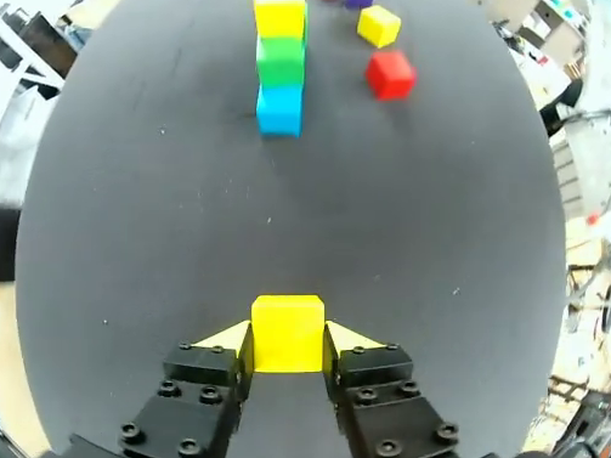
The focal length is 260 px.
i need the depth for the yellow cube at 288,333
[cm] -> about 10.6 centimetres
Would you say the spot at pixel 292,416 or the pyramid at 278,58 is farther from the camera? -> the spot at pixel 292,416
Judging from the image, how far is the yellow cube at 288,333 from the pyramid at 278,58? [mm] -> about 154 millimetres
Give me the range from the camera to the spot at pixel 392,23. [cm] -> about 18.1 centimetres
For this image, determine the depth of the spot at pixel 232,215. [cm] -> about 17.8 centimetres
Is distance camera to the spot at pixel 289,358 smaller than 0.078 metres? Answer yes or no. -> no
